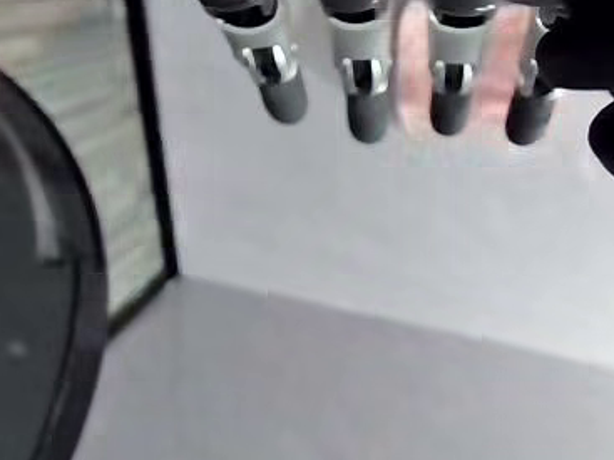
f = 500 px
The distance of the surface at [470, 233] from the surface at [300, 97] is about 3.8 feet.
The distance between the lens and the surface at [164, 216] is 5.0 feet.
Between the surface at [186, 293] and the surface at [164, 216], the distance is 0.8 feet.
